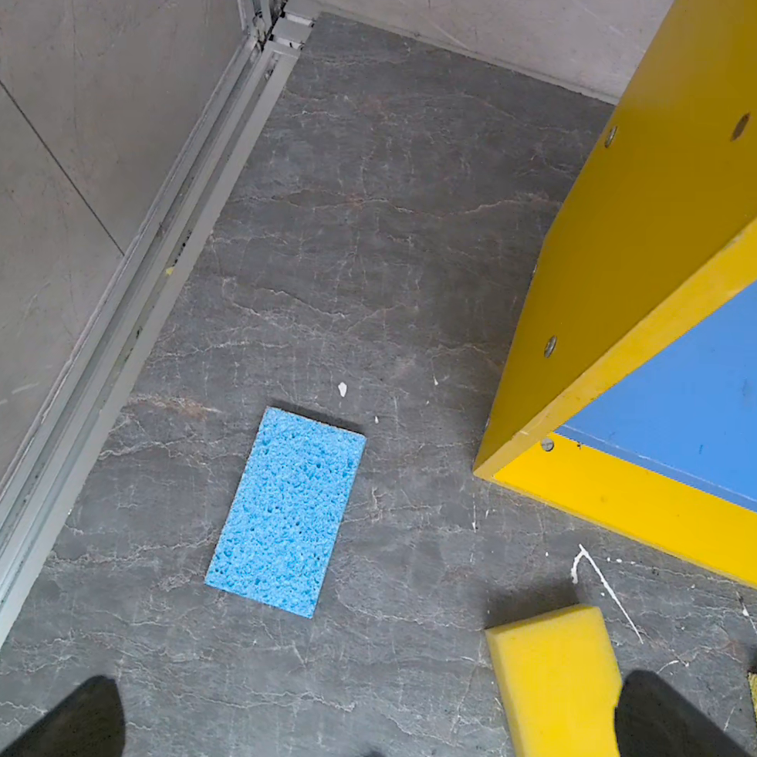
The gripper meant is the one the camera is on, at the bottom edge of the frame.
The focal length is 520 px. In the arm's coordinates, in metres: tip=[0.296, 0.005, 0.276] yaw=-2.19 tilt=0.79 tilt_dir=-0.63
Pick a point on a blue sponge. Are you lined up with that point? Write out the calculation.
Blue sponge: at (273, 551)
Spot straight below the gripper: (362, 632)
Offset right in the image ~ -0.060 m
Offset up in the image ~ 0.049 m
Image right, in the arm's axes = (cos(yaw), sin(yaw)) = (cos(-2.19), sin(-2.19)) = (-0.580, -0.814)
Image up, in the arm's axes = (-sin(yaw), cos(yaw)) = (0.814, -0.580)
Move = offset right * image right + offset up * image up = -0.060 * (-0.580, -0.814) + 0.049 * (0.814, -0.580) = (0.075, 0.020) m
Target = tip + move = (0.296, 0.005) + (0.075, 0.020) = (0.371, 0.025) m
Length of the move = sqrt(0.075**2 + 0.020**2) = 0.078 m
Lined up (within 0.02 m)? 0.078 >= 0.02, so no
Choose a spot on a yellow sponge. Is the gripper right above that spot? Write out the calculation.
Yellow sponge: at (555, 667)
Spot straight below the gripper: (362, 632)
Offset right in the image ~ 0.119 m
Offset up in the image ~ -0.017 m
Image right, in the arm's axes = (cos(yaw), sin(yaw)) = (cos(-2.19), sin(-2.19)) = (-0.580, -0.814)
Image up, in the arm's axes = (-sin(yaw), cos(yaw)) = (0.814, -0.580)
Move = offset right * image right + offset up * image up = 0.119 * (-0.580, -0.814) + (-0.017) * (0.814, -0.580) = (-0.083, -0.087) m
Target = tip + move = (0.296, 0.005) + (-0.083, -0.087) = (0.213, -0.082) m
Length of the move = sqrt((-0.083)**2 + (-0.087)**2) = 0.120 m
Lined up (within 0.02 m)? 0.120 >= 0.02, so no
